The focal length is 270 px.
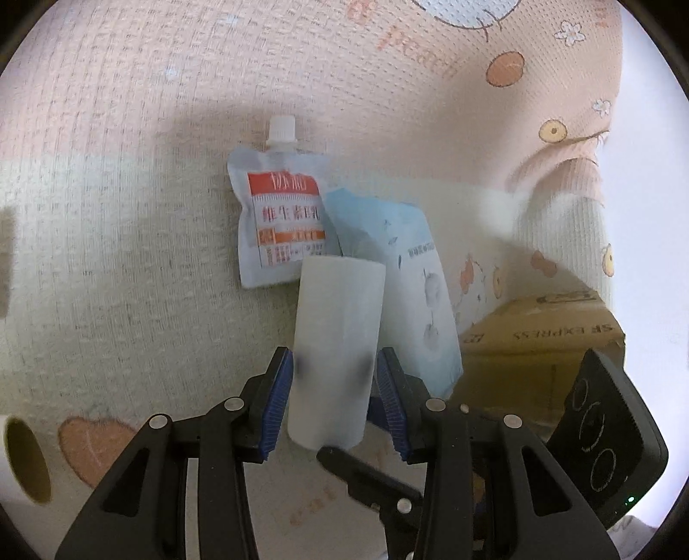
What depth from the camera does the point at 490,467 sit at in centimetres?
5.8

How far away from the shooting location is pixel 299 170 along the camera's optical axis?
6.09 inches

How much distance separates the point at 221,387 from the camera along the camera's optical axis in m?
0.12

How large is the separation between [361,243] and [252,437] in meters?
0.12

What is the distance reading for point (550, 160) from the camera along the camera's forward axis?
0.32 meters

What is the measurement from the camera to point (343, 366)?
0.12 m

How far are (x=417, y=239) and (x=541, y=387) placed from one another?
185 millimetres

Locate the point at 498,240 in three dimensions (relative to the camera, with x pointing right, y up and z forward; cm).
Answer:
(28.4, 8.6, 41.2)

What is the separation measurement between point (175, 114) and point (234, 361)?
13.9cm

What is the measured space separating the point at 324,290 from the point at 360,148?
0.435 feet

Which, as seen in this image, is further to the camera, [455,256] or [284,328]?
[455,256]

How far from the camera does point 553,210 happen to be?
0.34 m

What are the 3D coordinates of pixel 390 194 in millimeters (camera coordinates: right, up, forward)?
(45, 84, 226)

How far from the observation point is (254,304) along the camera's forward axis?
0.14 meters

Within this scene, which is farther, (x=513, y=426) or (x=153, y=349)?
(x=153, y=349)

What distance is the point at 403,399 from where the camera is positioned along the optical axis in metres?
0.08

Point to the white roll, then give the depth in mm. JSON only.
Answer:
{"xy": [338, 340], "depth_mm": 119}

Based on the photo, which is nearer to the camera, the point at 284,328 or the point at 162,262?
the point at 162,262
